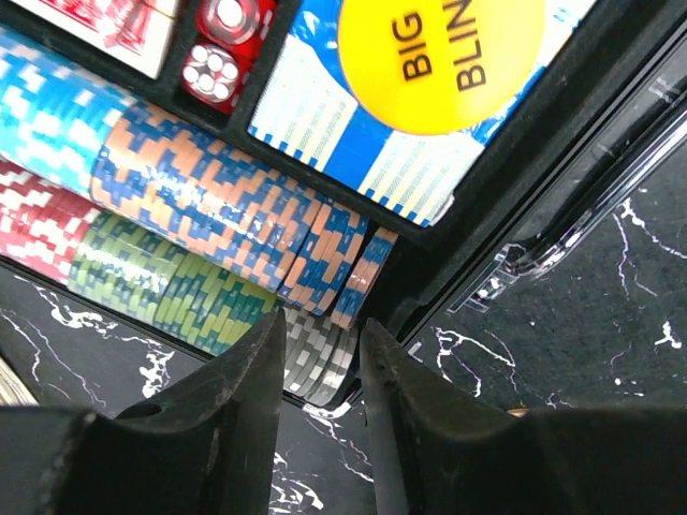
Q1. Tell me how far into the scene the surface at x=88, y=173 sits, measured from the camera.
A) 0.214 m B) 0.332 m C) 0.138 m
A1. C)

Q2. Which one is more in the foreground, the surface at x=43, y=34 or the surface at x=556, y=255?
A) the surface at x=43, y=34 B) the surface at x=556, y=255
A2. A)

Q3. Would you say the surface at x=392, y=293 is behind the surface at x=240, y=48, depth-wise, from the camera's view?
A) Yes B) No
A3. A)

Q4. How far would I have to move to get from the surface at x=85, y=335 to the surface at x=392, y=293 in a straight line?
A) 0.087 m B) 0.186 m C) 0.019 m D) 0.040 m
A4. B)

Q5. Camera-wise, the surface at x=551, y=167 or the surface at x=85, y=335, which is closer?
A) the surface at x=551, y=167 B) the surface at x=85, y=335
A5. A)

